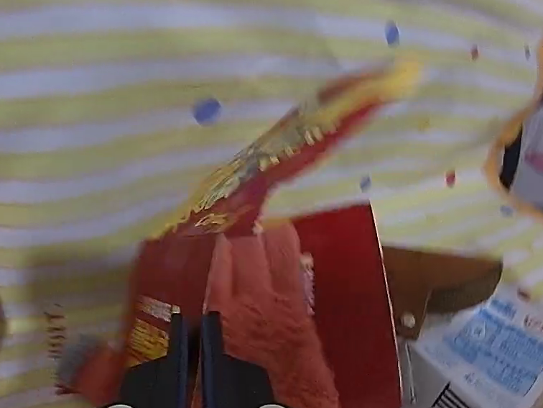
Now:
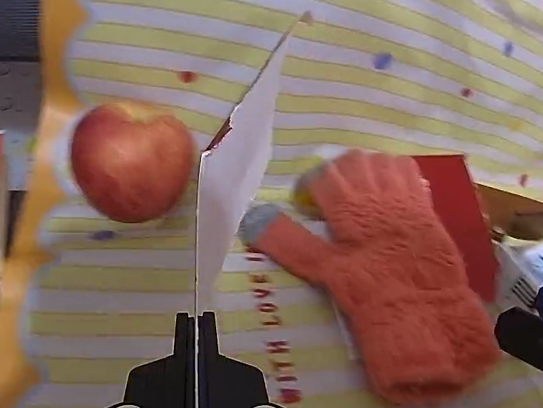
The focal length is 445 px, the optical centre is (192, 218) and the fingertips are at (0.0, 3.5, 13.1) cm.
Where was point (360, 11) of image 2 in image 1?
[151, 56]
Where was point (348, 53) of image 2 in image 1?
[152, 117]
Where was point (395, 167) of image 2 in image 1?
[261, 248]
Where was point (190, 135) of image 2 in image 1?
out of view
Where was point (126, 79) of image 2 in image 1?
out of view
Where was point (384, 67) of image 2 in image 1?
[211, 116]
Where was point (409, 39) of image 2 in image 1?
[236, 69]
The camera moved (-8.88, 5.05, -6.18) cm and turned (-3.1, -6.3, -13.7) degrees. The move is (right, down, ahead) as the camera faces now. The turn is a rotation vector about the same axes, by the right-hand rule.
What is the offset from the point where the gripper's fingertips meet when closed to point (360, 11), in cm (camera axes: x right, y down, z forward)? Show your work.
In image 1: (151, 56)
Lens distortion: too large to triangulate
Depth ≈ 25.2 cm
Right of the camera ≈ 11.0 cm
Down from the camera ≈ -13.5 cm
From the fingertips = (right, down, depth) − fingertips = (11.0, -13.5, 25.2) − (0.0, 3.5, 13.1) = (11.0, -17.0, 12.1) cm
If I closed now, would that point be between the fingertips? no
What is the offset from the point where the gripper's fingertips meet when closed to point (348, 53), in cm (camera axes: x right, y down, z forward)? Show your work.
In image 1: (152, 117)
Lens distortion: too large to triangulate
Depth ≈ 27.2 cm
Right of the camera ≈ 10.6 cm
Down from the camera ≈ -11.1 cm
From the fingertips = (right, down, depth) − fingertips = (10.6, -11.1, 27.2) − (0.0, 3.5, 13.1) = (10.6, -14.6, 14.1) cm
If I closed now, would that point be between the fingertips? no
